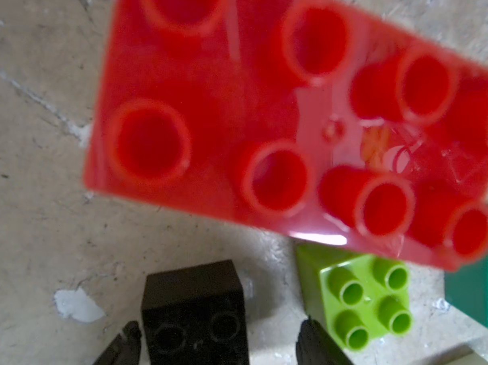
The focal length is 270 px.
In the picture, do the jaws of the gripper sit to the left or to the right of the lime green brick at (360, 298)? Left.
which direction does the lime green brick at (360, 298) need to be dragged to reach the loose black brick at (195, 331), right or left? Left.
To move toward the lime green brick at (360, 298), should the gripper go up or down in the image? Up.
